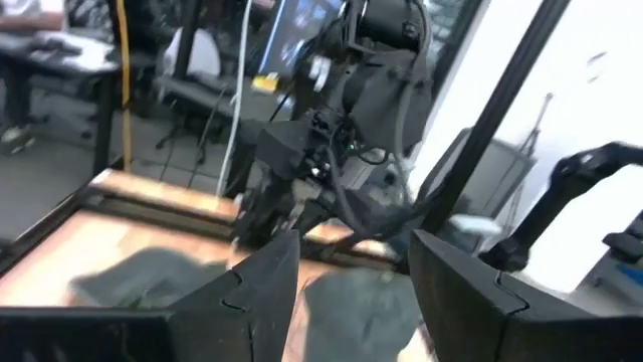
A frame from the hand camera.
**So how far away from us is the surface at (168, 274) in this picture, in millimeters? Format: JSON**
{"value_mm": 545}

**How far away does the surface at (97, 265) sit from the point where this was shot, in millimeters? Format: JSON**
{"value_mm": 536}

**Give me the range from the camera to the surface at (167, 281). (Unit: millimeters) Format: JSON**
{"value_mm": 533}

**distance the surface at (275, 260) and the surface at (167, 281)
(Unit: millimeters) Format: JSON**
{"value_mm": 538}

**Need depth of the surface at (275, 260) from the camera. (Unit: millimeters) Format: JSON**
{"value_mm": 77}

**Find which of the surface at (624, 81) and the surface at (32, 290) lies farther from the camera. Format: JSON**
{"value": "surface at (624, 81)"}

**Can you tell how far the surface at (354, 114) is from the camera, in millimeters? Format: JSON**
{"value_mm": 285}

